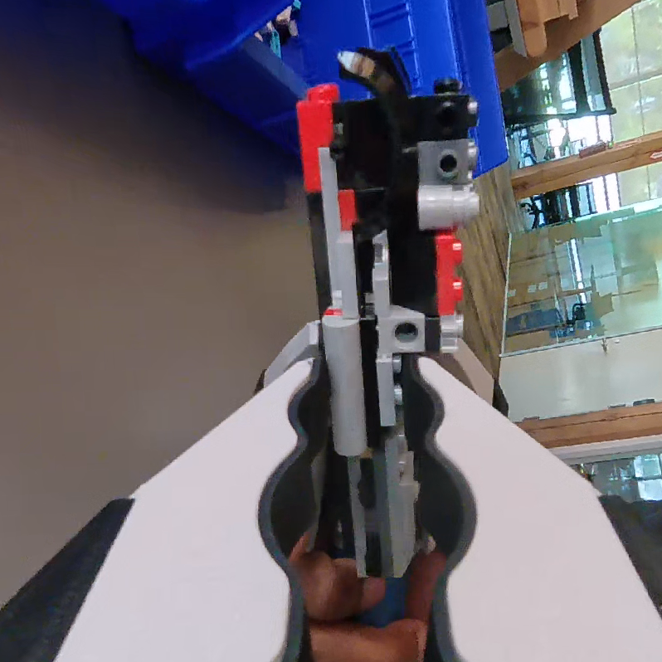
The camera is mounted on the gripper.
Query: From the viewpoint of this shot, is point (242, 3) under 5 inches away? Write 1 for yes and 0 for no.
Result: 0
Query: Of point (2, 265) and point (356, 373), which sits deeper in the scene?
Result: point (2, 265)
Query: Okay, point (407, 510) versus point (584, 46): which one's closer to the camera?
Result: point (407, 510)
Query: Straight-line distance, point (2, 265) to point (242, 3)?
Result: 5.2 inches
